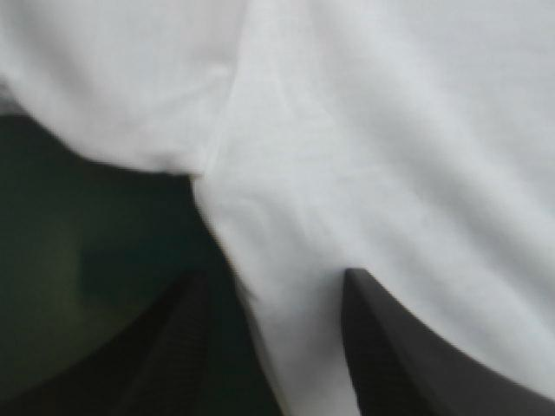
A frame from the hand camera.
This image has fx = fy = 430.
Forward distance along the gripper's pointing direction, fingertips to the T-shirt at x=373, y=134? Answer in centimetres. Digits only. 1.9
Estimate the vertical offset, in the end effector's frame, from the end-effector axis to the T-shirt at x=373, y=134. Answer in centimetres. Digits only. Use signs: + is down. -4.3
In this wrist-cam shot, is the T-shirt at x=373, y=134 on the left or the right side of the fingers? right
